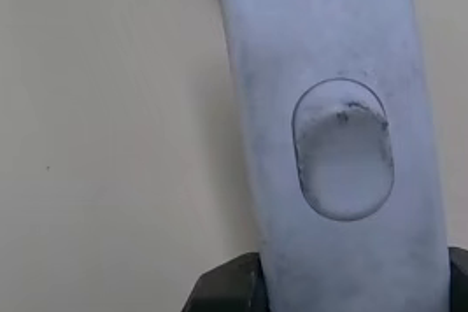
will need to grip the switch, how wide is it 1.1 centimeters
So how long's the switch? 1.7 centimeters
